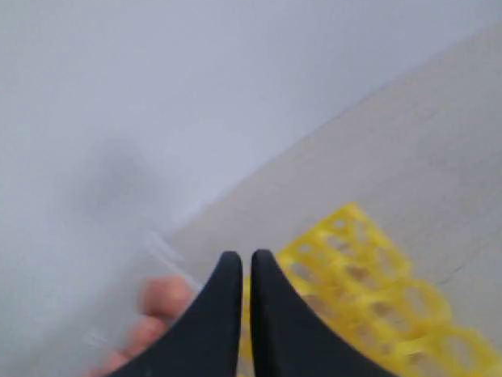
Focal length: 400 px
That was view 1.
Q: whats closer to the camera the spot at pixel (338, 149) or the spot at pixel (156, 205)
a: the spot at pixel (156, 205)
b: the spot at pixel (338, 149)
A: b
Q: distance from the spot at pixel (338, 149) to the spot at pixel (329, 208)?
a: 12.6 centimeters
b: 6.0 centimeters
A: a
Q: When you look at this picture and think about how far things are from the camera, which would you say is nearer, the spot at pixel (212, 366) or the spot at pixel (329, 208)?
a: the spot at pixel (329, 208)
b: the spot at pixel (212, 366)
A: b
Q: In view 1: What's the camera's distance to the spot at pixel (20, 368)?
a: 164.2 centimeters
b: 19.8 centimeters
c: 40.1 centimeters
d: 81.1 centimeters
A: d
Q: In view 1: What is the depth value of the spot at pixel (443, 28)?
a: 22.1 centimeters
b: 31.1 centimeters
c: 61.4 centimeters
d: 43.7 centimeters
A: c
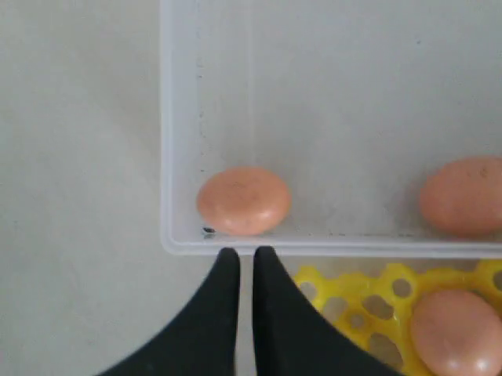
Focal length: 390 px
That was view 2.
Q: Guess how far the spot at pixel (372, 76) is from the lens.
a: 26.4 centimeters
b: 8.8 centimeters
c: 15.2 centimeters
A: a
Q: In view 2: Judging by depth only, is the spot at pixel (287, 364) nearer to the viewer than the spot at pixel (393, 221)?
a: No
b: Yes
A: b
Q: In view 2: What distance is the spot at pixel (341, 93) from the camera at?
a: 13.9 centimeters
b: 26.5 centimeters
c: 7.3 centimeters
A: b
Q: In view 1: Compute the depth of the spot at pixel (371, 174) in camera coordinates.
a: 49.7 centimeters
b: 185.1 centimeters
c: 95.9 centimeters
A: a
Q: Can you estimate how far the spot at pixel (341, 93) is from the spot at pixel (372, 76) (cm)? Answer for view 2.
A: 2.4 centimeters
